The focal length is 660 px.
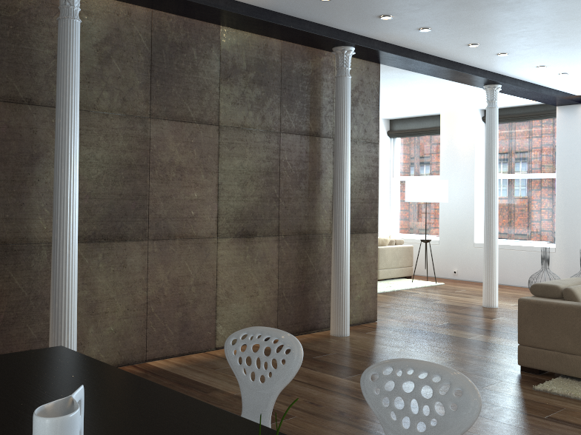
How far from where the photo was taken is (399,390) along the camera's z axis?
209 cm

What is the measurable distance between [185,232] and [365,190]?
2.44 meters

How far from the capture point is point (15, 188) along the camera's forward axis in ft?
15.0

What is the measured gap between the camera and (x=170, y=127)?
546 centimetres

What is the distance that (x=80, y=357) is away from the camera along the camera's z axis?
247cm

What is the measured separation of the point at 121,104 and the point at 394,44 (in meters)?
3.10

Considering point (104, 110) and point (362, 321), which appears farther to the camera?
point (362, 321)

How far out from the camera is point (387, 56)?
6.98 metres

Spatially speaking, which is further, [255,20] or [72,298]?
[255,20]

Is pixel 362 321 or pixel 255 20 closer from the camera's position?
pixel 255 20

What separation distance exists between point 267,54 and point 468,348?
333cm

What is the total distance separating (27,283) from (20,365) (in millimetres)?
2495

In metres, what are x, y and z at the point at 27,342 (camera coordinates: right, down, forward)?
(-1.88, 0.90, 4.67)

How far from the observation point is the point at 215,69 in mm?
5772

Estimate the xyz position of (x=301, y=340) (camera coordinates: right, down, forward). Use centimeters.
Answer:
(11, 118, 637)

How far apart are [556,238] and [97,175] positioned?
789 centimetres

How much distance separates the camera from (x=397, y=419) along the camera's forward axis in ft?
6.85

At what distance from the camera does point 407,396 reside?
2.07 meters

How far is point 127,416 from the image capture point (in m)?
1.83

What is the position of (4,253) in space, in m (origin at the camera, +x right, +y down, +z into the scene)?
(-2.00, 0.25, 4.53)

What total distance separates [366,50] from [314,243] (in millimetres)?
2048

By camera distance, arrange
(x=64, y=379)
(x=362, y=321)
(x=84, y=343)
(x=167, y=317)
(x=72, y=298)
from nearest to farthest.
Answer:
(x=64, y=379) → (x=72, y=298) → (x=84, y=343) → (x=167, y=317) → (x=362, y=321)

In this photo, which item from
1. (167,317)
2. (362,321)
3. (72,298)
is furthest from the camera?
(362,321)
